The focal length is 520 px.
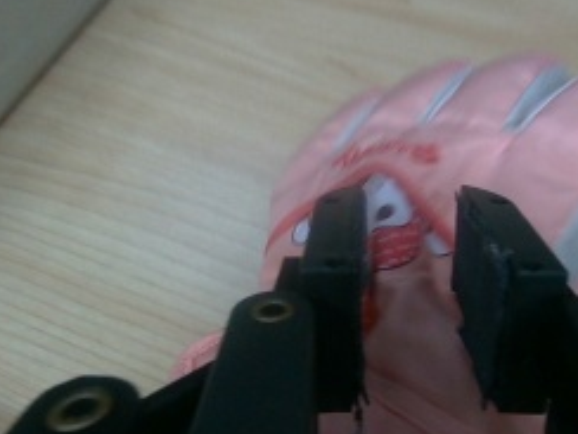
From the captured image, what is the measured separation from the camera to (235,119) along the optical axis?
248 mm

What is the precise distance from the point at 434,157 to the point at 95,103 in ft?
0.668

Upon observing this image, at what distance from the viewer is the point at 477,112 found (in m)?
0.120

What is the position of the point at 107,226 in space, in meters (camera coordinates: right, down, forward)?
(-0.075, 0.004, 0.229)

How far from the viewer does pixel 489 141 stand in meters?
0.107

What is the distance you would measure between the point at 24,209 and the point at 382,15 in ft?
0.645

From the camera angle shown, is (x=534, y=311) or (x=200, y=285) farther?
(x=200, y=285)

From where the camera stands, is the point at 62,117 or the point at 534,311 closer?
the point at 534,311

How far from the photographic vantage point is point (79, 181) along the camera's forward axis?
242mm

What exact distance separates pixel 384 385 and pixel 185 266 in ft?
0.425

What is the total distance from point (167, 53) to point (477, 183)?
0.712 feet

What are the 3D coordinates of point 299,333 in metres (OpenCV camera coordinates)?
(0.002, 0.015, 0.067)

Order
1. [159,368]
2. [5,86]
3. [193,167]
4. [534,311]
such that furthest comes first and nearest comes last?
[5,86] → [193,167] → [159,368] → [534,311]

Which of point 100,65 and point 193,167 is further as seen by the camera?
point 100,65

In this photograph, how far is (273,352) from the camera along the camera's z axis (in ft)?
0.211

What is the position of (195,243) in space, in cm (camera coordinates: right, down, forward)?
(-3.7, 1.1, 21.9)

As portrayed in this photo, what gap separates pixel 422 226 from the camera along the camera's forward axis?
10.0cm

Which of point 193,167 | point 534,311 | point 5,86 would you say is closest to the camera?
point 534,311

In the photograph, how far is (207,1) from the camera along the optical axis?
0.960 ft

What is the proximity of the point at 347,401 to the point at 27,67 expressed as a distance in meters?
0.250

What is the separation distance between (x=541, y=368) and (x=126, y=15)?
0.287 metres

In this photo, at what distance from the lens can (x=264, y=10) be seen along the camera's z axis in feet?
0.929

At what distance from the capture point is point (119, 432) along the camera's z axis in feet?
0.189
